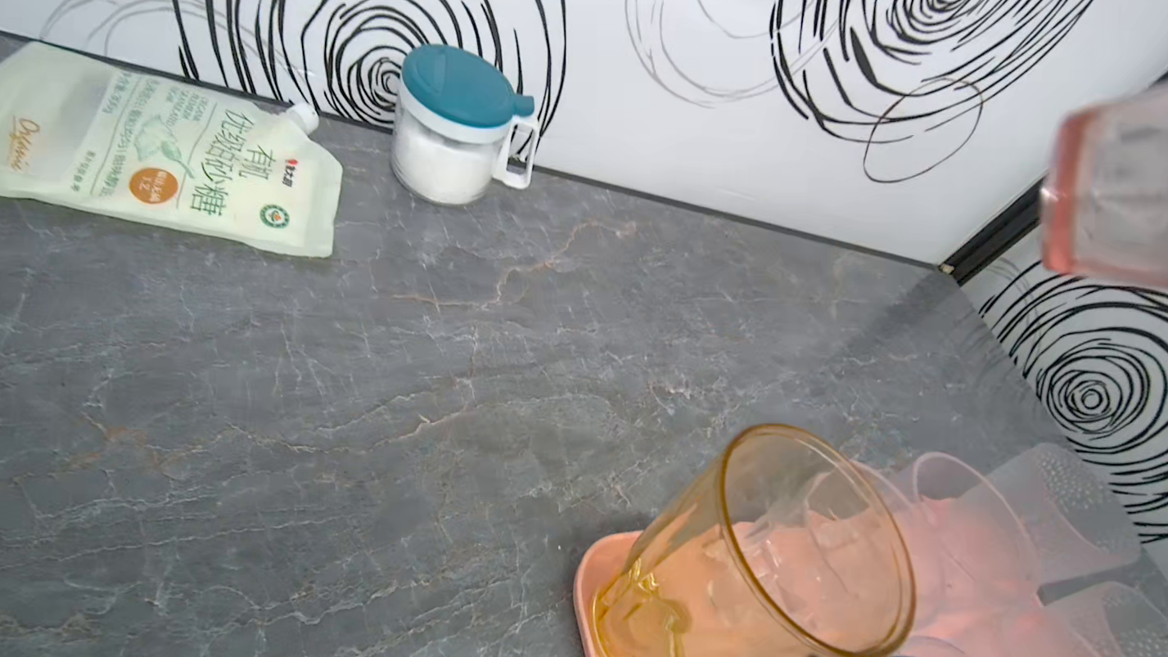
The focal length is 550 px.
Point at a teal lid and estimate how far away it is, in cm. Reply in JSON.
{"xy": [455, 83], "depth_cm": 39.7}
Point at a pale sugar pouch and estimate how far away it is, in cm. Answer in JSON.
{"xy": [83, 133], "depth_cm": 34.3}
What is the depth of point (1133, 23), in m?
0.531
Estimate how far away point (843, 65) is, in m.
0.534
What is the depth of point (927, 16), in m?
0.507
